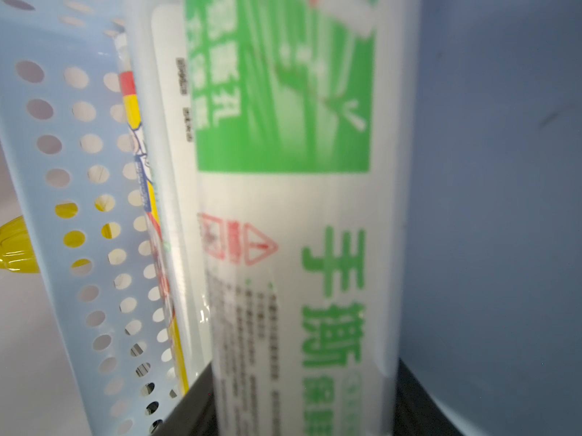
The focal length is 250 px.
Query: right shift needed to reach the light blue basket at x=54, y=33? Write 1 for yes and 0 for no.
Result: 0
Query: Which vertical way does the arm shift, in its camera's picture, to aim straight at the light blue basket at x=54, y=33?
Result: up
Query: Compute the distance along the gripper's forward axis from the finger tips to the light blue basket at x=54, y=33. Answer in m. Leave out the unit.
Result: 0.079
